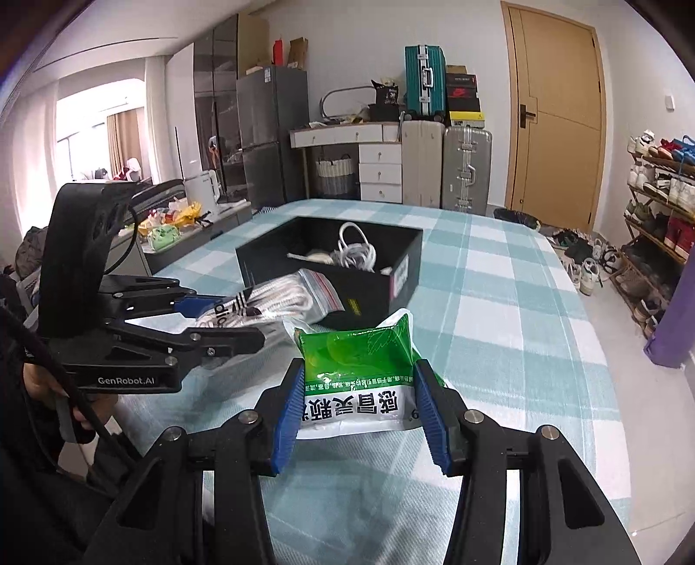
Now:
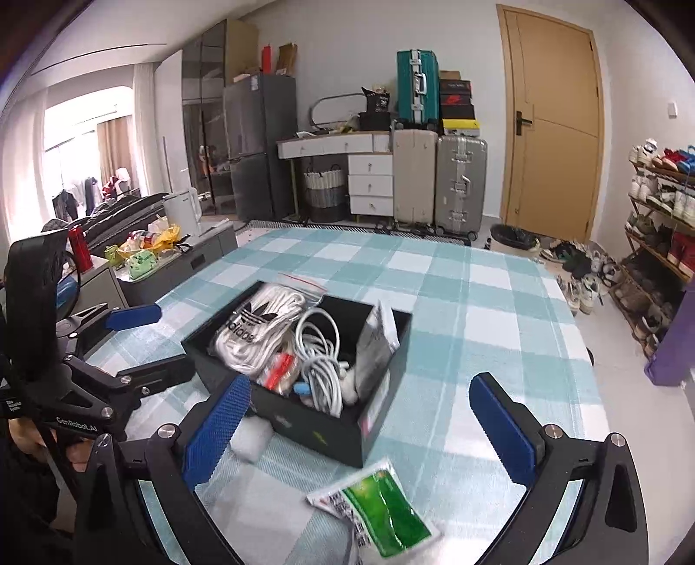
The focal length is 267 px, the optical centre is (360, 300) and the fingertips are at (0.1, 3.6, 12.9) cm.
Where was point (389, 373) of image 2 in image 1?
[408, 258]
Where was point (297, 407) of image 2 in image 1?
[341, 269]
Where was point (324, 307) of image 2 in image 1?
[357, 224]
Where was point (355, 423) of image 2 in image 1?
[385, 274]
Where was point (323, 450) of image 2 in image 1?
[355, 325]
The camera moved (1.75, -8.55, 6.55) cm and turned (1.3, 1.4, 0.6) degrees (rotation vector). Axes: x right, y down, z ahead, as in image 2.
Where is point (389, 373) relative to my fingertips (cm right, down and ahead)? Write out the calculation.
Match in image 1: (408, 258)
Lens distortion: small
Corrected for the turn = (408, 258) rotated by (-1.3, -1.4, -0.6) degrees = (401, 264)
Shift in y = 264 - 373 = -109 px
Pixels from centre = 264 - 300 = -36 px
Depth = (focal length * move down - pixels from centre * move ahead) / shift = (267 * (-8.55) - (-36) * 6.55) / (-109) = (-2282.85 - (-235.8)) / (-109) = -2047.05 / (-109) = 18.8 cm
Right of the camera ~ 2.1 cm
Down from the camera ~ 5.3 cm
From the fingertips = (right, down, depth) - fingertips = (2.1, 5.3, 18.8) - (0.1, 3.6, 12.9) = (2.0, 1.7, 5.9) cm
Would the fingertips close on that exact spot? no
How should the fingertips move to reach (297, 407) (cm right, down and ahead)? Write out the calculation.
Match in image 1: (341, 269)
Lens distortion: small
Corrected for the turn = (341, 269) rotated by (-1.3, -1.4, -0.6) degrees = (334, 275)
Shift in y = 275 - 407 = -132 px
Pixels from centre = 275 - 300 = -25 px
Depth = (focal length * move down - pixels from centre * move ahead) / shift = (267 * (-8.55) - (-25) * 6.55) / (-132) = (-2282.85 - (-163.75)) / (-132) = -2119.1 / (-132) = 16.1 cm
Right of the camera ~ -4.1 cm
Down from the camera ~ 7.0 cm
From the fingertips = (right, down, depth) - fingertips = (-4.1, 7.0, 16.1) - (0.1, 3.6, 12.9) = (-4.2, 3.4, 3.2) cm
Would the fingertips close on that exact spot? no
